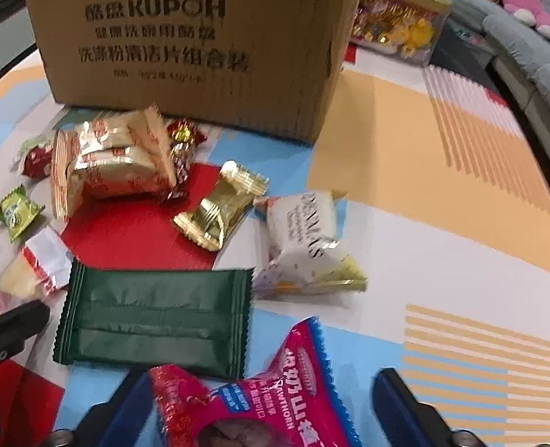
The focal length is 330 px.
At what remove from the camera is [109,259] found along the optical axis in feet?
0.516

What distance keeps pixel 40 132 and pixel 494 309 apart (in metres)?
0.364

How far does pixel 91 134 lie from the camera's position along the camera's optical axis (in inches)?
6.03

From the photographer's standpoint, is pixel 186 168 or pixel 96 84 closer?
pixel 186 168

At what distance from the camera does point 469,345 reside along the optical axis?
145 mm

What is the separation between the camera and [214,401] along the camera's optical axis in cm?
9.5

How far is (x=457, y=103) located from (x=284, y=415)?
35.4 cm

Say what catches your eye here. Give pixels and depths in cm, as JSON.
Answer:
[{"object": "box", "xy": [195, 24], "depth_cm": 16.2}, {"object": "red hawthorn candy packet", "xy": [253, 424], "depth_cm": 9.3}, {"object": "yellow house-shaped tin", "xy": [402, 14], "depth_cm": 30.1}]

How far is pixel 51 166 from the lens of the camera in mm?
158

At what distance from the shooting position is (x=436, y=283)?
0.546 ft

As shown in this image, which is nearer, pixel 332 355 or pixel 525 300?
pixel 332 355

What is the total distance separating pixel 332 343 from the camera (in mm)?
141

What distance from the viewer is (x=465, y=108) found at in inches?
11.94

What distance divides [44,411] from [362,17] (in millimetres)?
447

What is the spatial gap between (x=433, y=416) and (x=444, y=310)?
9.7 centimetres

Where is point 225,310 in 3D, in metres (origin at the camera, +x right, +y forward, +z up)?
(-0.022, 0.137, -0.037)

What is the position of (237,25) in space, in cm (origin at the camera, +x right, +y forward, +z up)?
(-1.9, 15.8, 11.2)

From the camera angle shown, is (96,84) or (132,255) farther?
(96,84)
